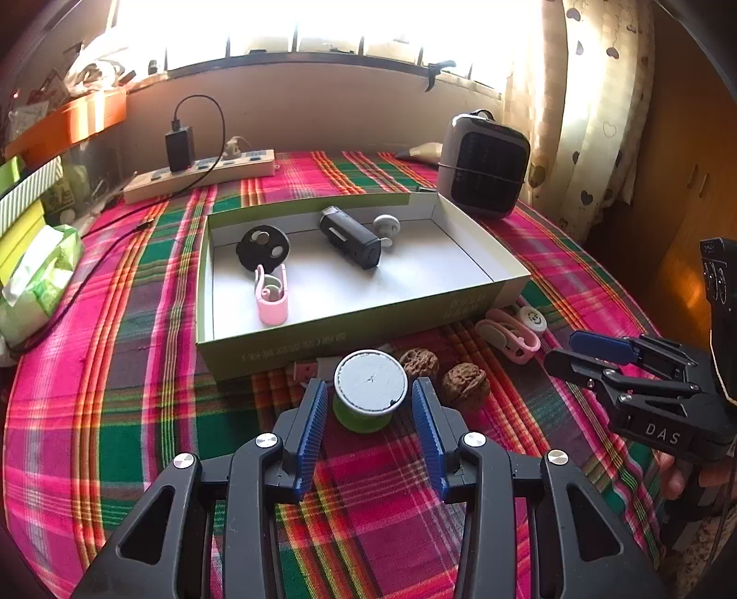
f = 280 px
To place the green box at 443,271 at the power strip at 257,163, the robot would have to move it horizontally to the left in the image.
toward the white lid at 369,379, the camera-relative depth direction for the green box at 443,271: closer
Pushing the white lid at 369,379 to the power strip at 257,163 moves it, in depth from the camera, farther
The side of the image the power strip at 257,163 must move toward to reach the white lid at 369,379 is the right.
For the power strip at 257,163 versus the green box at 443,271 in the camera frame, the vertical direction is up.
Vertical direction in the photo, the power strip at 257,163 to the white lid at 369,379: down.
